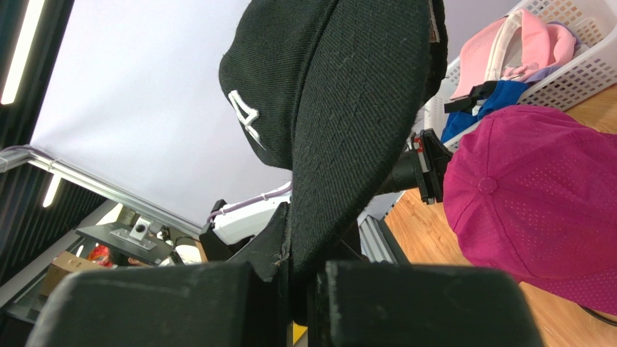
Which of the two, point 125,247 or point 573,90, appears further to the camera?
point 125,247

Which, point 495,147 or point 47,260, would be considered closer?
point 495,147

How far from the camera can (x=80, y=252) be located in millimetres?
4027

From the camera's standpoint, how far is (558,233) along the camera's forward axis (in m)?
0.26

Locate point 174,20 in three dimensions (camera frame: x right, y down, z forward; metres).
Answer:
(-0.305, -0.358, 0.724)

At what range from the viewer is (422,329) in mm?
30

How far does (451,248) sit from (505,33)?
1.436 ft

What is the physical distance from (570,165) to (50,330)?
334mm

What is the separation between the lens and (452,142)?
0.59 m

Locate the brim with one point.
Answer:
(347,94)

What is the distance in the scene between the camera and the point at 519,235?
0.27m

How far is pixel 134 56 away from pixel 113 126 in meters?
0.20

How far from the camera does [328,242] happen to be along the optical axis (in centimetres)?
7.8

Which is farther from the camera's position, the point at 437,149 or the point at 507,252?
the point at 437,149

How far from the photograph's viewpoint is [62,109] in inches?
30.95

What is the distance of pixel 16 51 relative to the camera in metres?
1.95

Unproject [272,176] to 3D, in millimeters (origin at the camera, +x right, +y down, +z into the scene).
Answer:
(-93, 12, 898)

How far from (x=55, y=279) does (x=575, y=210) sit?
498.7 centimetres
